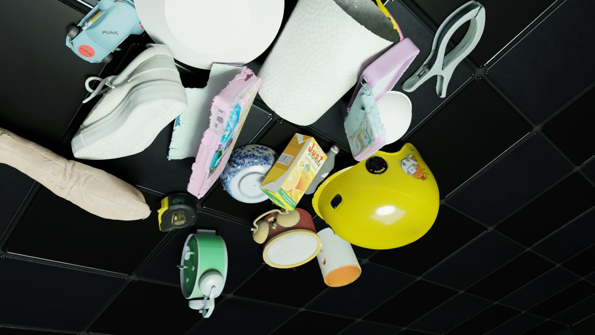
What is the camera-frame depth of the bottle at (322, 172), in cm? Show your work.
Edges: (336, 146), (310, 194)
Physical size across the view ≈ 10.1 cm
Size in pixels = √((336 - 310)² + (194 - 146)²) = 55 px
Focal length ≈ 430 px
Depth = focal length · physical size / size in pixels = 430 · 10.1 / 55 = 79.0 cm
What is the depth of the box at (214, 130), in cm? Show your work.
Edges: (245, 66), (190, 193)
Physical size across the view ≈ 19.8 cm
Size in pixels = √((245 - 190)² + (193 - 66)²) = 138 px
Depth = focal length · physical size / size in pixels = 430 · 19.8 / 138 = 61.7 cm
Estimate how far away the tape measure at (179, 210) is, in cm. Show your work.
Edges: (157, 211), (197, 211)
Physical size across the view ≈ 7.1 cm
Size in pixels = 197 - 157 = 40 px
Depth = focal length · physical size / size in pixels = 430 · 7.1 / 40 = 76.3 cm
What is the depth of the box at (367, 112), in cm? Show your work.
Edges: (401, 39), (358, 161)
Physical size across the view ≈ 17.9 cm
Size in pixels = √((401 - 358)² + (161 - 39)²) = 129 px
Depth = focal length · physical size / size in pixels = 430 · 17.9 / 129 = 59.7 cm
